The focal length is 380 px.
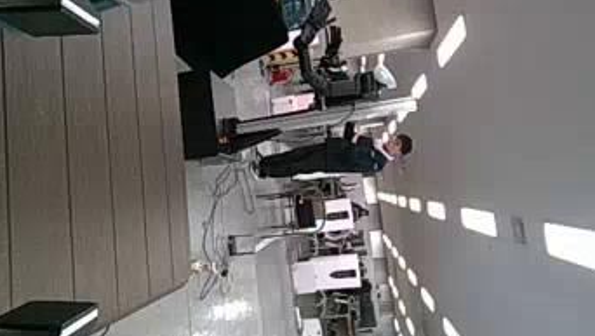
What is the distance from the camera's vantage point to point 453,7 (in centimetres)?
464.7

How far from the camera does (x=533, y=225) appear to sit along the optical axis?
11.271 ft

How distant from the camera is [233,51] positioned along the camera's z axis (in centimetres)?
256.5

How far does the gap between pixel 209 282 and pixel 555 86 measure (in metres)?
2.999

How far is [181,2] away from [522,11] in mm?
2817

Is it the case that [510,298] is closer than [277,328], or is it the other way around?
[510,298]

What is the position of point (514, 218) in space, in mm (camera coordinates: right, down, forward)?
(2114, 497, 3763)

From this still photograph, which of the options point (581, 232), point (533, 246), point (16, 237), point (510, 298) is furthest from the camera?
point (510, 298)

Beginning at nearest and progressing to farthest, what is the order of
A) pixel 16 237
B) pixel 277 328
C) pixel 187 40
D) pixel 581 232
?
pixel 16 237, pixel 187 40, pixel 581 232, pixel 277 328

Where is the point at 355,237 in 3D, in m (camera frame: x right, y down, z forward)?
(1.119, 1.356, 7.365)

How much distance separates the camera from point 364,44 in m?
5.440

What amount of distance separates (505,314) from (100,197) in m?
4.661

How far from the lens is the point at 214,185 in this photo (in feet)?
10.300

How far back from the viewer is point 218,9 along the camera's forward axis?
7.073 feet

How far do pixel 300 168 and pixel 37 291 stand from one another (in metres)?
3.518

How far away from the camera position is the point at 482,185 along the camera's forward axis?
173.46 inches

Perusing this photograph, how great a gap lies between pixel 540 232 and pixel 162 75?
11.826ft

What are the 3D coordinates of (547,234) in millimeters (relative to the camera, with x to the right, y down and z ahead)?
(2069, 552, 3200)

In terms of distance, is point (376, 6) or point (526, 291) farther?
point (376, 6)

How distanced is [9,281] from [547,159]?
11.868 ft

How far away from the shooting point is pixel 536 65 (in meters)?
3.136

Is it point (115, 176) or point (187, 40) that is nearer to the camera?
point (115, 176)

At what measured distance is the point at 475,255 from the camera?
477.8 centimetres
